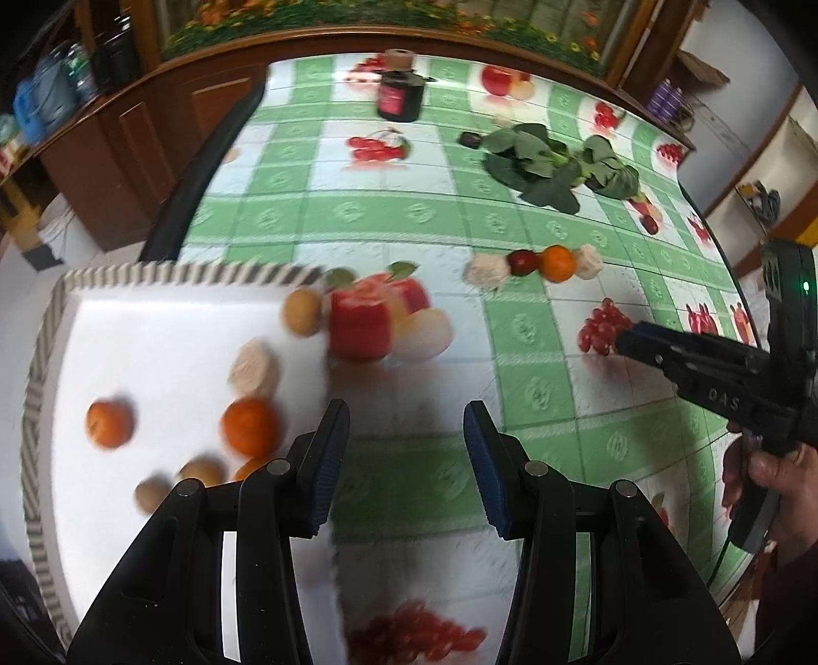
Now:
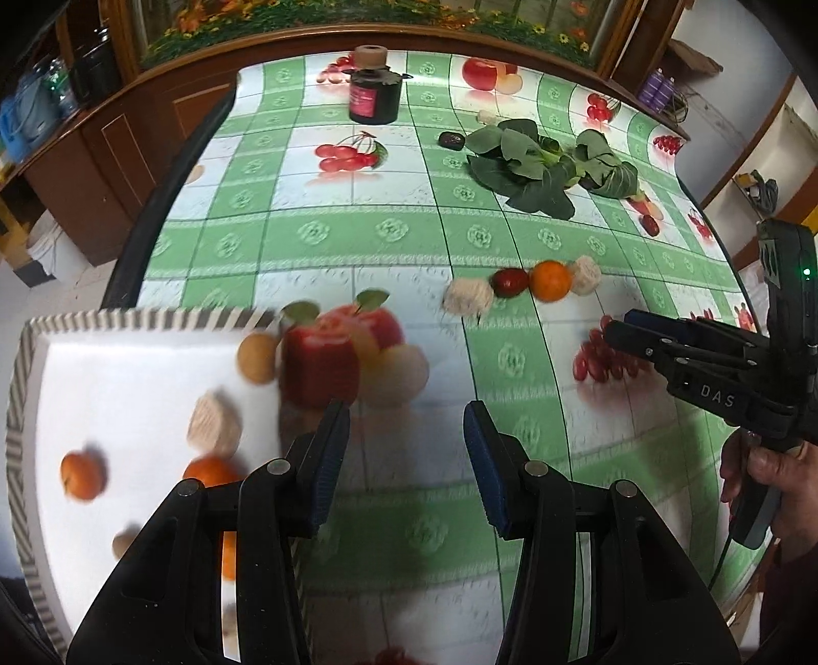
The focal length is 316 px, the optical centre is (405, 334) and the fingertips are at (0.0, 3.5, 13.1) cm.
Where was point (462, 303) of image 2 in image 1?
[481, 277]
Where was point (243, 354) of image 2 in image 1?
[288, 308]
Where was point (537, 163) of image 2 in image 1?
[547, 163]
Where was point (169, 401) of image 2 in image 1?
[210, 351]
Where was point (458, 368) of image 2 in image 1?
[478, 331]
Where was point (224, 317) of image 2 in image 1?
[273, 272]
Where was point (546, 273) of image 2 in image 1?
[554, 257]
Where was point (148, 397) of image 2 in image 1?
[187, 347]
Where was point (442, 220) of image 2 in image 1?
[463, 207]
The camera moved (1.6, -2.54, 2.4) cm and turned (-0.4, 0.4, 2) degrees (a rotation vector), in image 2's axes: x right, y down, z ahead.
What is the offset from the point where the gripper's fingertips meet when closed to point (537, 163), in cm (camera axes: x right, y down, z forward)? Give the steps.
In image 1: (547, 163)
Lens distortion: too large to triangulate
Estimated depth: about 25.1 cm
Right of the camera: about 12.6 cm
Down from the camera: about -16.3 cm
From the fingertips = (right, down, depth) - fingertips = (12.6, -16.3, 25.1) - (0.0, 3.5, 13.1) = (12.6, -19.8, 12.0) cm
Is that point where the fingertips would close? no
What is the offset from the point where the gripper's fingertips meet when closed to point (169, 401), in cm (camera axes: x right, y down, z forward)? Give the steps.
In image 1: (210, 351)
Lens distortion: too large to triangulate
Estimated depth: about 14.6 cm
Right of the camera: about -14.0 cm
Down from the camera: about 4.0 cm
From the fingertips = (right, down, depth) - fingertips = (-14.0, 4.0, 14.6) - (0.0, 3.5, 13.1) = (-14.0, 0.5, 1.5) cm
Is that point where the fingertips would close? no
